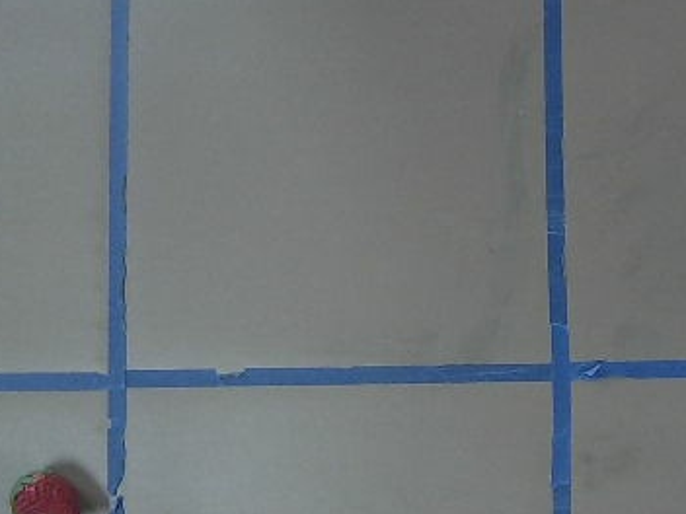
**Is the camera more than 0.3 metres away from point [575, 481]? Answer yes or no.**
Yes.

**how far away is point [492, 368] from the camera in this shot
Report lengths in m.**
0.487 metres.

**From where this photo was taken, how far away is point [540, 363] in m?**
0.484 metres.

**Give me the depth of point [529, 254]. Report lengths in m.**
0.492 metres.

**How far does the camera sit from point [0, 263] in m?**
0.528 metres.

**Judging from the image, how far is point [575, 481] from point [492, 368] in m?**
0.077 metres.

